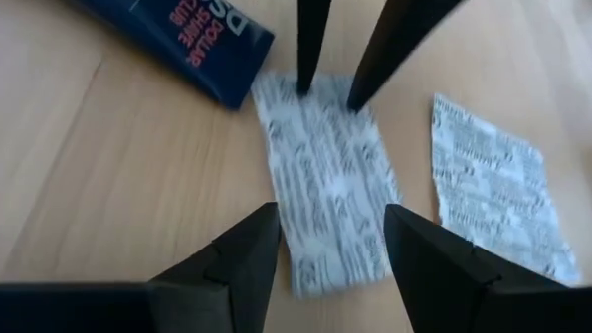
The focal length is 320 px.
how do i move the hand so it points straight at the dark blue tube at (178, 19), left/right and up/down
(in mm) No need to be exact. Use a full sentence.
The planar move that aligns the end effector with the dark blue tube is 54 mm to the left and 63 mm up.
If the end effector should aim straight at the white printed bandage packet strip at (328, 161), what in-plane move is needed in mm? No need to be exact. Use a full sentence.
Aiming the tool tip at the white printed bandage packet strip at (328, 161) without moving forward requires 1 mm to the left and 11 mm up.
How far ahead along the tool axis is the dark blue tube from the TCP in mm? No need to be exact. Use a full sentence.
Counting only the direction the gripper points, the dark blue tube is ahead of the jaw tips by 27 mm.
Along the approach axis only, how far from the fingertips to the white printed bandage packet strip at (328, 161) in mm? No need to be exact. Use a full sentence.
Moving straight along its axis, the tool tip reaches the level of the white printed bandage packet strip at (328, 161) after 26 mm.
